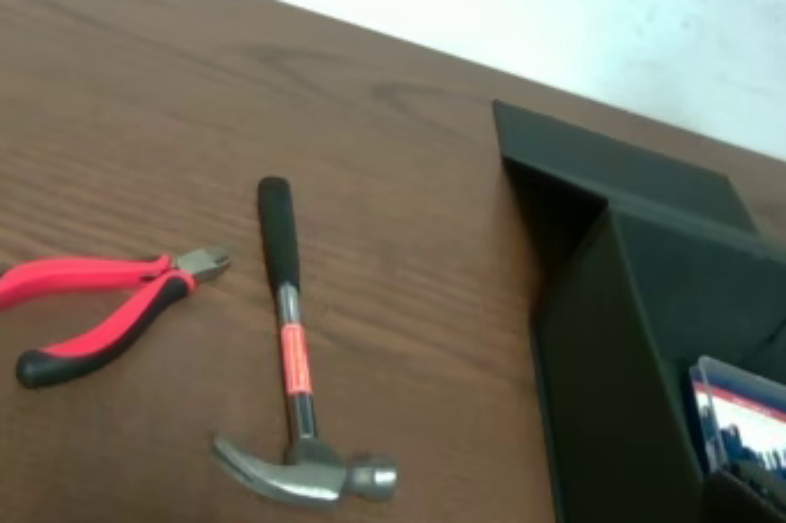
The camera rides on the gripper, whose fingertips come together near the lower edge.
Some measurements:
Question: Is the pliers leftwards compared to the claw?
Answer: Yes.

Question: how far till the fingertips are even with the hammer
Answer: 0.128 metres.

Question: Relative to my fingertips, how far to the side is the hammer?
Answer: 0.009 metres to the left.

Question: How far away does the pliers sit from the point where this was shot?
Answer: 0.298 metres.

